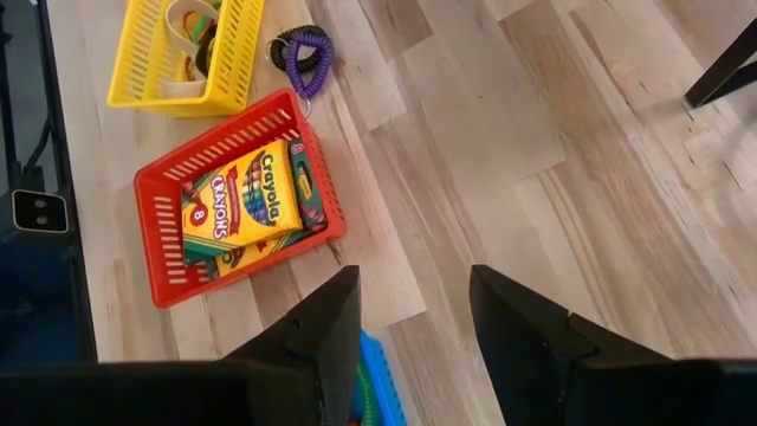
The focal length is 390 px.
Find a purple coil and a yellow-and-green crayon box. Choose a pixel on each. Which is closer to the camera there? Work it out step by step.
Purple coil: pixel (303, 39), depth: about 32.0 cm
Yellow-and-green crayon box: pixel (240, 212), depth: about 28.4 cm
Comparison: 28.4 < 32.0
Answer: yellow-and-green crayon box
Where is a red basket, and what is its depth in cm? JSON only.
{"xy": [272, 120], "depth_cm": 28.9}
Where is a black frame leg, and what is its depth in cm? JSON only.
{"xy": [726, 77], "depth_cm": 19.6}
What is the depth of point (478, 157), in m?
0.277
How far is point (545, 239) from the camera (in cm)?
25.4
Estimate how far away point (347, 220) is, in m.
0.303
